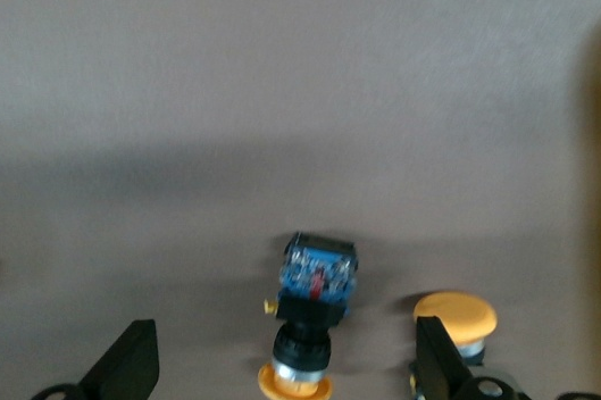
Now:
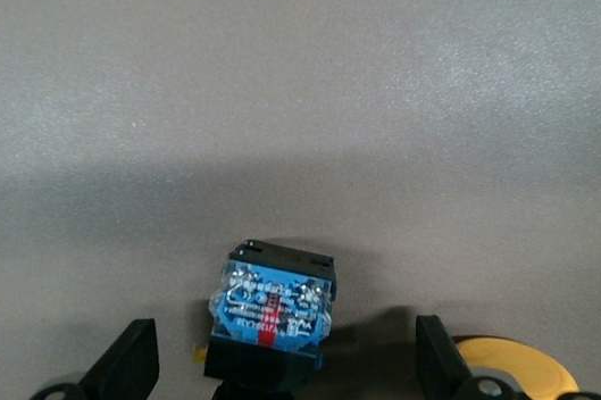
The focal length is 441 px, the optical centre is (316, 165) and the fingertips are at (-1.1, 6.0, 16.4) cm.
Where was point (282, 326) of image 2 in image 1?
[325, 288]
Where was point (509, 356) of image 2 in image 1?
[457, 302]
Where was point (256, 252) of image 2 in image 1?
[306, 241]
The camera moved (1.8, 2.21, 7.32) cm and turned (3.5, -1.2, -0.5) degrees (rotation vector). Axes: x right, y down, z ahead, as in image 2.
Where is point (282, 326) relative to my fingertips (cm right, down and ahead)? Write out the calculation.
Same point in image 1: (325, 288)
Lens distortion: small
With the camera's turn undone = (325, 288) rotated by (-3.5, 1.2, 0.5) degrees = (333, 318)
Shift in x = 333 - 282 = 51 px
Pixels from centre = 333 - 316 = 17 px
Depth = (focal length * move right - pixels from centre * move ahead) / shift = (441 * 1.8 - 17 * 7.32) / 51 = (793.8 - 124.44) / 51 = 669.36 / 51 = 13.1 cm
Right of the camera = (x - centre x) * depth / focal length = (282 - 316) * 13.1 / 441 = -1.0 cm
Down from the camera = (y - centre y) * depth / focal length = (326 - 165) * 13.1 / 441 = 4.8 cm
From the fingertips = (right, down, depth) - fingertips = (-1.0, 4.8, 13.1) - (-1.1, 6.0, 16.4) = (0.1, -1.2, -3.3) cm
Is that point where the fingertips would close? maybe
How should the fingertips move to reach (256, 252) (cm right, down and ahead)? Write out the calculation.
Same point in image 1: (306, 241)
Lens distortion: small
With the camera's turn undone = (306, 241) rotated by (-3.5, 1.2, 0.5) degrees = (314, 269)
Shift in x = 314 - 256 = 58 px
Pixels from centre = 314 - 316 = -2 px
Depth = (focal length * move right - pixels from centre * move ahead) / shift = (441 * 1.8 - (-2) * 7.32) / 58 = (793.8 - (-14.64)) / 58 = 808.44 / 58 = 13.9 cm
Right of the camera = (x - centre x) * depth / focal length = (256 - 316) * 13.9 / 441 = -1.9 cm
Down from the camera = (y - centre y) * depth / focal length = (252 - 165) * 13.9 / 441 = 2.7 cm
From the fingertips = (right, down, depth) - fingertips = (-1.9, 2.7, 13.9) - (-1.1, 6.0, 16.4) = (-0.8, -3.3, -2.5) cm
Is that point where the fingertips would close? no
